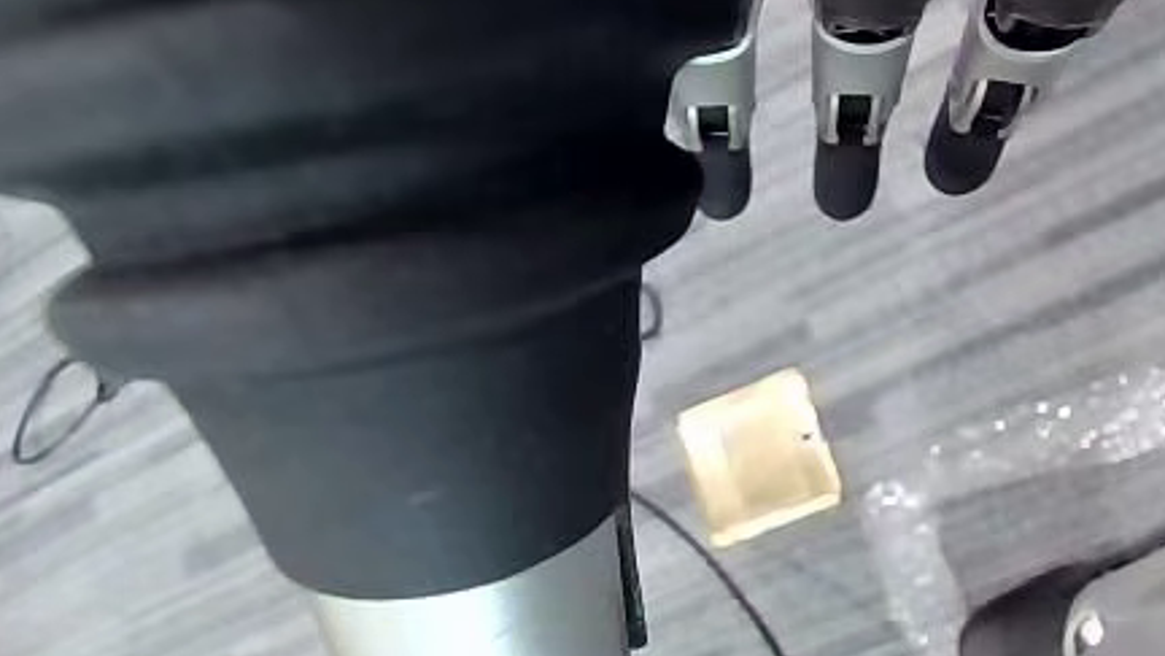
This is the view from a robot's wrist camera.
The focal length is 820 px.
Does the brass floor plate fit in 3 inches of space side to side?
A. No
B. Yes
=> A
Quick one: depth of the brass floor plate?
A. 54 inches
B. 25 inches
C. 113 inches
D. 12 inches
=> B
